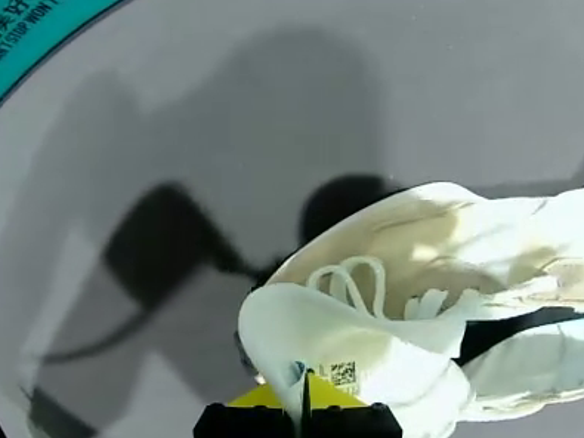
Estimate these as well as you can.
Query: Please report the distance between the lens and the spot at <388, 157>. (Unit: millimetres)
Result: 175 millimetres
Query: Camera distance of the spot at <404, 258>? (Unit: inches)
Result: 6.2 inches
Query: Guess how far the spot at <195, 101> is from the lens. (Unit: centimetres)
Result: 19.3 centimetres
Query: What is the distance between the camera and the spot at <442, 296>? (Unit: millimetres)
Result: 147 millimetres
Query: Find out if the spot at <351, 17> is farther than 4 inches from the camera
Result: Yes
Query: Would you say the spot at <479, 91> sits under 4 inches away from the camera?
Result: No
